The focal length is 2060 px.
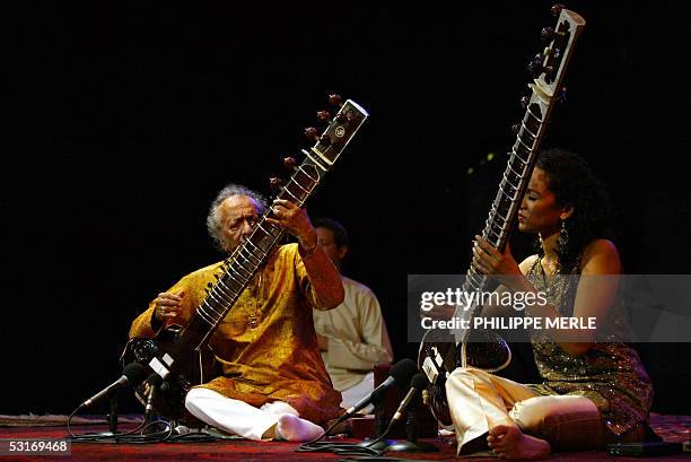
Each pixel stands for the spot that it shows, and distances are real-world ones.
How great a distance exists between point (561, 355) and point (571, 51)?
1.15 meters

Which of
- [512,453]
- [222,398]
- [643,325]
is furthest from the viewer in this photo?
[643,325]

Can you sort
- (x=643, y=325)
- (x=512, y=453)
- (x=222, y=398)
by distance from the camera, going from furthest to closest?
(x=643, y=325) → (x=222, y=398) → (x=512, y=453)

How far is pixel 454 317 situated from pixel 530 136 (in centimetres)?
82

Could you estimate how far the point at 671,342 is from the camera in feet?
40.8

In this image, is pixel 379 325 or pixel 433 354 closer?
pixel 433 354

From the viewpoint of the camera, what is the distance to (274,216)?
324 inches

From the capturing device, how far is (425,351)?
7.55 metres

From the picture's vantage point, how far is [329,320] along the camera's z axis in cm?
1273

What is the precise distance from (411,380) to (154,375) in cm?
196

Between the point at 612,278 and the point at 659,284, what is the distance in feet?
18.1

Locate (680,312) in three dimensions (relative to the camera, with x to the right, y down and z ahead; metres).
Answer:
(2.02, 0.49, 12.37)

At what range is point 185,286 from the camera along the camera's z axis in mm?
9430

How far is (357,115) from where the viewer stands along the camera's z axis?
329 inches

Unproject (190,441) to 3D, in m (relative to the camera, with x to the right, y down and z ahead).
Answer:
(-0.64, 0.86, 8.41)

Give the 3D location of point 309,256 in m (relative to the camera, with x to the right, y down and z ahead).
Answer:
(-0.14, 0.10, 8.21)

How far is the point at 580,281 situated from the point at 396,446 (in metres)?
0.86

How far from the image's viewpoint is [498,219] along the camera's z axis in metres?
7.04

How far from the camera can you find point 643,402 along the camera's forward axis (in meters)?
7.09

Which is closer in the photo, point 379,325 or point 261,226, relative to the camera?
point 261,226

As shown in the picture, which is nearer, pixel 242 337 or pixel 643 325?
pixel 242 337

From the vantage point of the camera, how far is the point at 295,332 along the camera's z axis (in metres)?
8.90

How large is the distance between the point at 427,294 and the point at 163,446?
3.87 feet
